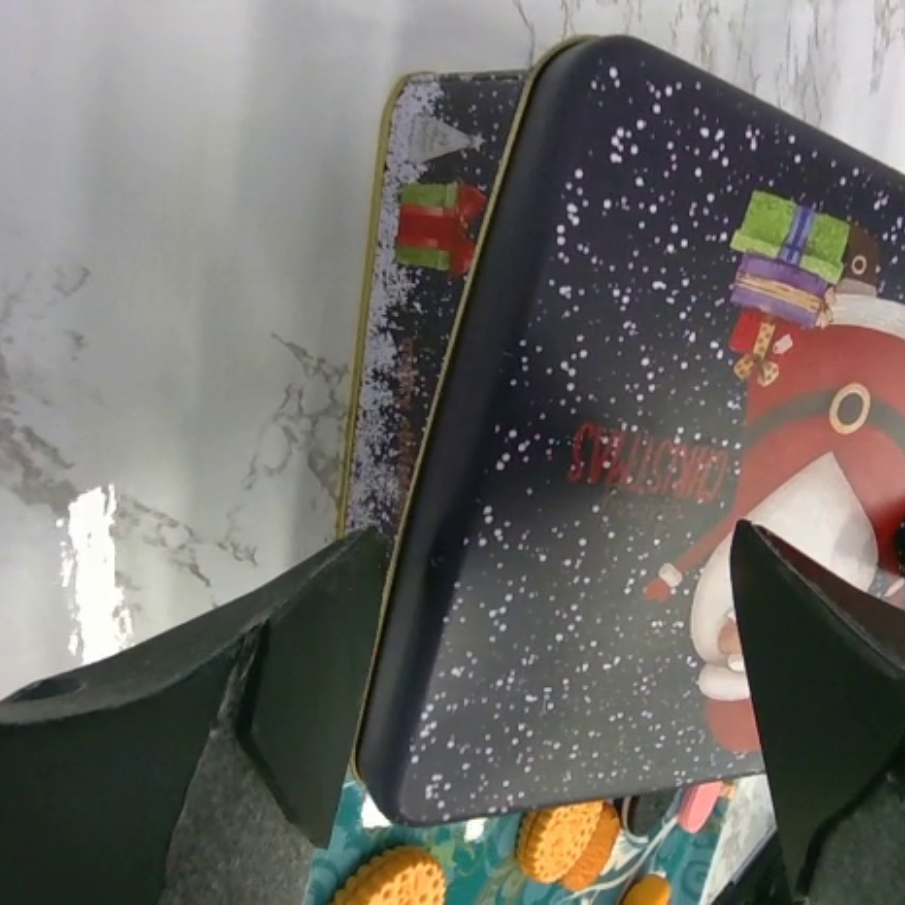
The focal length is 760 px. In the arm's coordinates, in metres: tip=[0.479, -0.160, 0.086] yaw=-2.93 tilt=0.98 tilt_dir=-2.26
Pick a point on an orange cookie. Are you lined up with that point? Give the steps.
Orange cookie: pixel (401, 876)
Spot straight below the gripper: (551, 536)
Offset right in the picture ≈ 0.001 m
Offset up in the picture ≈ -0.139 m
Picture right, in the arm's axes = (cos(yaw), sin(yaw)) = (cos(-2.93), sin(-2.93)) = (-0.978, -0.210)
Picture up, in the arm's axes = (-sin(yaw), cos(yaw)) = (0.210, -0.978)
Move = offset right · picture right + offset up · picture up = 0.001 · (-0.978, -0.210) + (-0.139) · (0.210, -0.978) = (-0.030, 0.136) m
Goal = tip + move = (0.479, -0.160) + (-0.030, 0.136) = (0.449, -0.024) m
Distance to move = √((-0.030)² + 0.136²) = 0.139 m
Lined up (within 0.02 m)? 0.139 ≥ 0.02, so no
